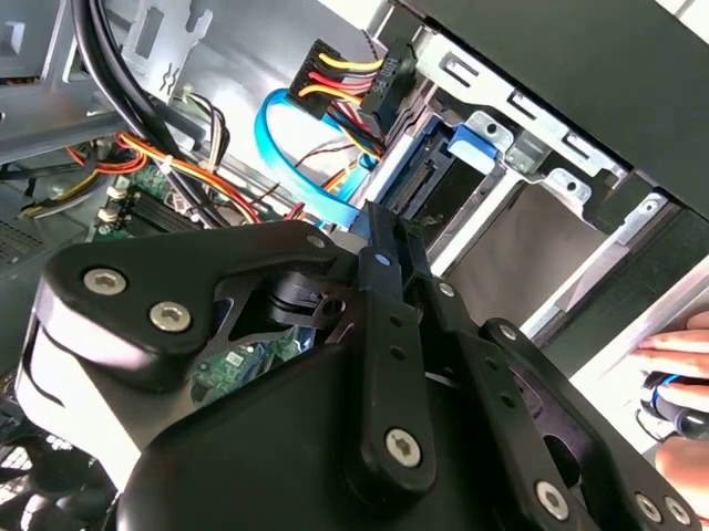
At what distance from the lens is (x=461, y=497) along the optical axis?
6.8 cm

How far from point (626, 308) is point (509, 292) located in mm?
88

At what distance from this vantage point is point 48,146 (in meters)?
0.217

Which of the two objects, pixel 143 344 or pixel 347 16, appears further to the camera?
pixel 347 16

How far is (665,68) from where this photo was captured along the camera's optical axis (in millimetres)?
124

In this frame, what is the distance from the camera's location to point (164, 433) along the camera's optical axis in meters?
0.059

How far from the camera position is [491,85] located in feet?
0.437

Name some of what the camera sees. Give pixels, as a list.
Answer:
- blue flat cable (267, 141)

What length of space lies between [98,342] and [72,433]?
2.1 centimetres

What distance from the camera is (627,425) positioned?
1.287 feet

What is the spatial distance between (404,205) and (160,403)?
122mm

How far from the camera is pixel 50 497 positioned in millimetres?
306

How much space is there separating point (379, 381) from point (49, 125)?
0.762ft

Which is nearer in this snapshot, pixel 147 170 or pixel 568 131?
pixel 568 131

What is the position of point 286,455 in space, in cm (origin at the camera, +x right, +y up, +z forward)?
(-0.9, -2.7, 6.2)

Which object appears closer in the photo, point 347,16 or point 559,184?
point 347,16

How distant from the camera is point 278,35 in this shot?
0.935ft

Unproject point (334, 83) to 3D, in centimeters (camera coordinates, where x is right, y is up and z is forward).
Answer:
(-0.6, 5.8, 14.1)
